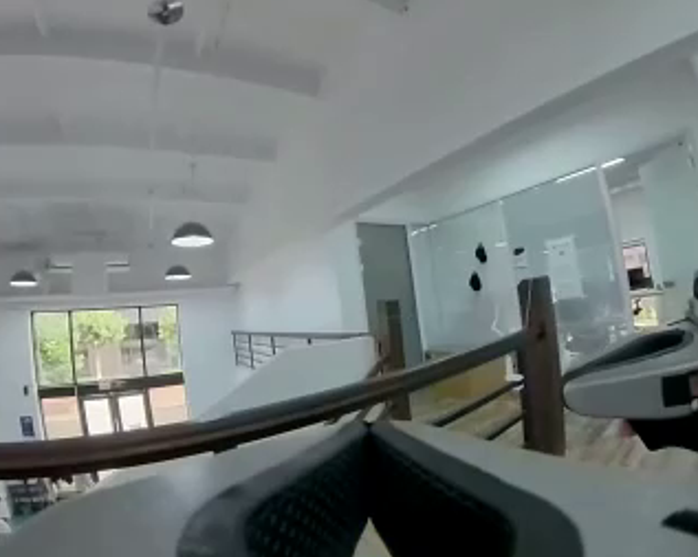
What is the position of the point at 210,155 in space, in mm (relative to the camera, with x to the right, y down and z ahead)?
(-1974, -1729, 4349)

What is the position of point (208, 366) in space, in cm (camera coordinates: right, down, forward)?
(-318.8, 201.2, 716.8)

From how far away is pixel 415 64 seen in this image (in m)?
2.290

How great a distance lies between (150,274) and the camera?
6437mm

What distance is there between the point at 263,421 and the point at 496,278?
13.155 feet

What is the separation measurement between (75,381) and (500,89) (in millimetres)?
8761

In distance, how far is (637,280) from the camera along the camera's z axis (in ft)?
18.137

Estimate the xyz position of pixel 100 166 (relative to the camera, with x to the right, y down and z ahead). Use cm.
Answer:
(-380.4, -166.4, 426.0)

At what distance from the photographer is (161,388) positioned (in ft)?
22.831

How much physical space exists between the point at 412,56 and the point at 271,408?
2664mm

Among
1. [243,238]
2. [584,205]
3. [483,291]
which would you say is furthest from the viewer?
[243,238]

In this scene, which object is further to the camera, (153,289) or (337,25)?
(153,289)

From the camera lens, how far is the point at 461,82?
1.962m

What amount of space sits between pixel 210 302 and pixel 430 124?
6.447 meters

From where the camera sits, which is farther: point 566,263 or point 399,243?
point 399,243

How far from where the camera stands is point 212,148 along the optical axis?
14.197 ft

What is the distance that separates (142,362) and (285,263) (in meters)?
4.458

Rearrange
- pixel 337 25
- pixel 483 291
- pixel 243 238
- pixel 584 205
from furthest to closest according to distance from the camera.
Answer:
1. pixel 243 238
2. pixel 483 291
3. pixel 584 205
4. pixel 337 25

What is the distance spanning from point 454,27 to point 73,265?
281.95 inches

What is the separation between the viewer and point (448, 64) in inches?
80.06

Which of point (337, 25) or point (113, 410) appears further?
point (113, 410)

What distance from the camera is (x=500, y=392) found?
1459 mm

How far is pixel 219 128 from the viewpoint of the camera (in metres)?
4.149
